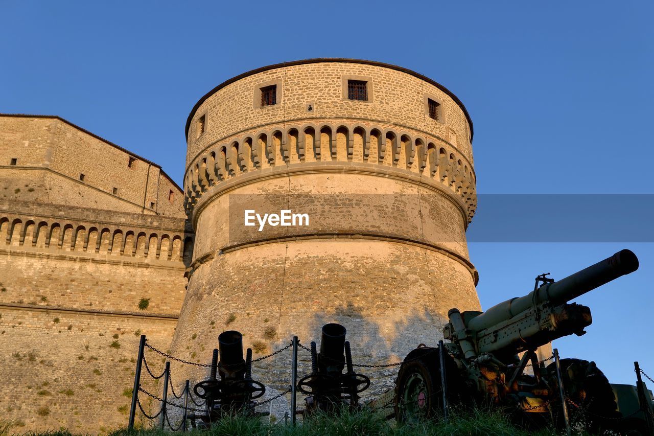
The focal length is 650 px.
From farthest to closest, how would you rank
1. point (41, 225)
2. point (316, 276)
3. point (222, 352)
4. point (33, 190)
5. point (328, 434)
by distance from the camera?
point (33, 190) > point (41, 225) > point (316, 276) > point (222, 352) > point (328, 434)

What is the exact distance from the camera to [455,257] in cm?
1773

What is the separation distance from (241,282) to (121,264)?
579 cm

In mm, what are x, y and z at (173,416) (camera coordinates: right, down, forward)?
(-3563, 4600, 14992)

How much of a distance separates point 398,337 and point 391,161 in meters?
5.04

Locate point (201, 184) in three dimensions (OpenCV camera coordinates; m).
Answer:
(-3.70, -0.99, 19.00)

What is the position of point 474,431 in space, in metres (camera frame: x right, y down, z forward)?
(1.74, 2.52, 7.64)

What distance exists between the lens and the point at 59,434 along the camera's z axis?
9.66 m

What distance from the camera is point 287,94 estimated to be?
18016 mm

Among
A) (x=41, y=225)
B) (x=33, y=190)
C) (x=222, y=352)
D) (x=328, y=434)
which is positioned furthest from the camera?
(x=33, y=190)

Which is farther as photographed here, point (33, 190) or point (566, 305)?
point (33, 190)

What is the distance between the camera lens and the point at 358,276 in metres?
15.9

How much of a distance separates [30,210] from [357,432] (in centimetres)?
1623

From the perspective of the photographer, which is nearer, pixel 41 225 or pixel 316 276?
pixel 316 276

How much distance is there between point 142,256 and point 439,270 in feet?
31.2

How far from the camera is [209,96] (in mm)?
20062

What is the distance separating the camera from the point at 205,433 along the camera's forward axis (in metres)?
8.80

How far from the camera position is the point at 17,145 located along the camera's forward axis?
28.8m

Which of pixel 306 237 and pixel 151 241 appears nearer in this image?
pixel 306 237

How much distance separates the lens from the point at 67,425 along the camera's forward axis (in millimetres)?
17109

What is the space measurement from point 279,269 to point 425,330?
3.89 meters

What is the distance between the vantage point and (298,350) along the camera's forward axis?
1512cm

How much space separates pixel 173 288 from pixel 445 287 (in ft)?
28.3
